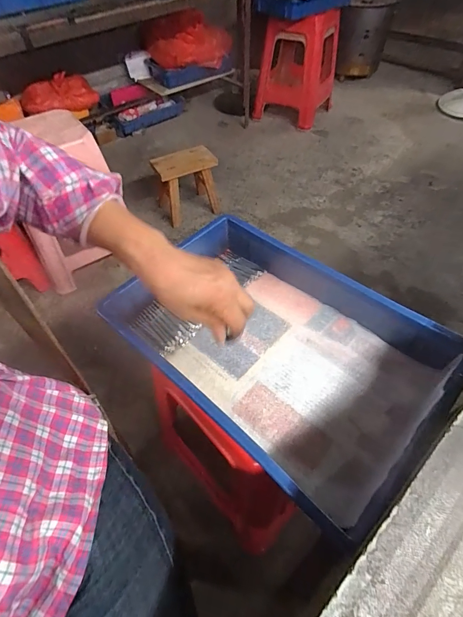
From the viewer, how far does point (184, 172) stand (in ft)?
4.115

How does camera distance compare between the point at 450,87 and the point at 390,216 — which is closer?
the point at 390,216

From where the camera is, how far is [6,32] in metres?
1.078

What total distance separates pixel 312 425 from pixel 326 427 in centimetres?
1.8

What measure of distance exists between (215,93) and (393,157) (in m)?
1.142

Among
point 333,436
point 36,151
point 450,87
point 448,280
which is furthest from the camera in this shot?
point 450,87

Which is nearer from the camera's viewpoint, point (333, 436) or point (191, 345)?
point (333, 436)

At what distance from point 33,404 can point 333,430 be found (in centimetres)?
35.7

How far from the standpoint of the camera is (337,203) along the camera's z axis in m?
1.443

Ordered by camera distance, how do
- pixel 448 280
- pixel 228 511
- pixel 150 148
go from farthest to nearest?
pixel 150 148, pixel 448 280, pixel 228 511

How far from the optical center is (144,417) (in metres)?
0.900

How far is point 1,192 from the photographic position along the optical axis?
0.276 metres

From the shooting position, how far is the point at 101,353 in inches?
39.78

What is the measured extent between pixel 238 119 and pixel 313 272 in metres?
1.637

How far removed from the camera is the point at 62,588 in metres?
0.271

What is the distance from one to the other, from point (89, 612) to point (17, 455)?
14.5cm

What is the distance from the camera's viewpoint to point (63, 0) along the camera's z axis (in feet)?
3.822

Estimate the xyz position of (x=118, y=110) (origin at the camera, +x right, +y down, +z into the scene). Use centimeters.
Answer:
(-57.7, -99.8, 169.0)

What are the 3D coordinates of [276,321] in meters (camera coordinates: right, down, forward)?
(0.069, 0.022, 0.536)

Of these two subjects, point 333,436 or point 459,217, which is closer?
point 333,436

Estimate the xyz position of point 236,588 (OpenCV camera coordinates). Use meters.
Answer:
(0.009, 0.562, 0.664)

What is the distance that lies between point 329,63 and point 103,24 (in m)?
1.128

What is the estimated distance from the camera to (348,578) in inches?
8.43
